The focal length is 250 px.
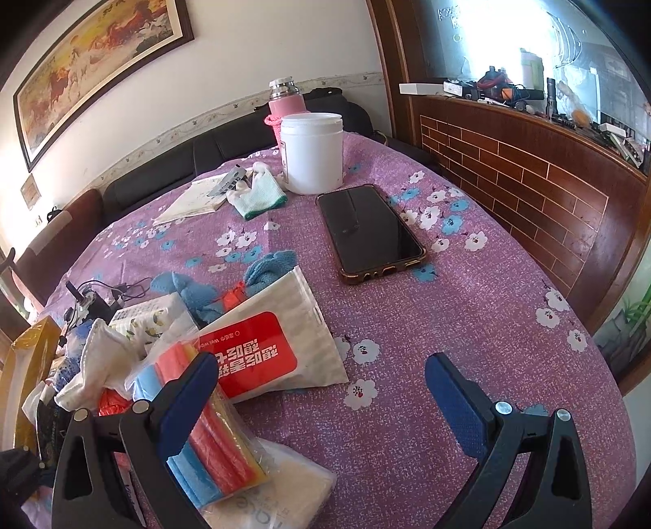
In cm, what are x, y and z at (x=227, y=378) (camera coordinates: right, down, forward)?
(-5.3, 5.5, 12.7)

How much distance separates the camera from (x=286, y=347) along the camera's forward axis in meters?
0.142

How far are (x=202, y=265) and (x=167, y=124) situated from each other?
5.501 feet

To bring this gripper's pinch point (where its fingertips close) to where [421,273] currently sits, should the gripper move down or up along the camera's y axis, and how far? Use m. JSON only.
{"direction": "up", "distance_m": 0.043}

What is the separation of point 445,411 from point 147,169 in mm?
1825

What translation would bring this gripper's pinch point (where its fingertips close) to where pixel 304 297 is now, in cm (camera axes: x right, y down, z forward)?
(-1.2, -2.7, 2.2)

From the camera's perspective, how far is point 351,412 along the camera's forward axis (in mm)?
127

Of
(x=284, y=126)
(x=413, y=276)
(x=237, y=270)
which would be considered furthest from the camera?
(x=284, y=126)

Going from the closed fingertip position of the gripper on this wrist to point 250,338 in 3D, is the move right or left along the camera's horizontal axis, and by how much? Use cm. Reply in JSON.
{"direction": "left", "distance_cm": 4.3}

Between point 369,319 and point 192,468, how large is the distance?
0.144 meters

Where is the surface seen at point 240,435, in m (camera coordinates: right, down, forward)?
(-0.037, 0.071, 0.096)

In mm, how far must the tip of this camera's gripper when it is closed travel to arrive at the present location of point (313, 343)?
15

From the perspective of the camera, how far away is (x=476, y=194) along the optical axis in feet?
2.547

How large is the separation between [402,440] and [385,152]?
0.340 metres

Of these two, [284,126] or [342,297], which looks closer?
[342,297]

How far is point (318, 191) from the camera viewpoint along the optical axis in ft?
1.058

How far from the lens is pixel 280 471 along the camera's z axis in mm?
93

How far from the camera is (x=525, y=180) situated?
20.27 inches

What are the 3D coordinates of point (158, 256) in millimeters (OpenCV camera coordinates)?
(-246, -37, 318)

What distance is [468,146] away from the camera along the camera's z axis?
0.711 metres

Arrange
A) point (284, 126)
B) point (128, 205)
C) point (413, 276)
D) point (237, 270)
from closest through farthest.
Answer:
1. point (413, 276)
2. point (237, 270)
3. point (284, 126)
4. point (128, 205)

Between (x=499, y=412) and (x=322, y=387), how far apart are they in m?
0.104

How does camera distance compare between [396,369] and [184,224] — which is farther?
[184,224]

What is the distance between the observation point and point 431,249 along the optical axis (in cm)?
20.8

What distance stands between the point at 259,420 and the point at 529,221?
0.848m

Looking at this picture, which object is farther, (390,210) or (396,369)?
(390,210)

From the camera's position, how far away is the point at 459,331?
14.6cm
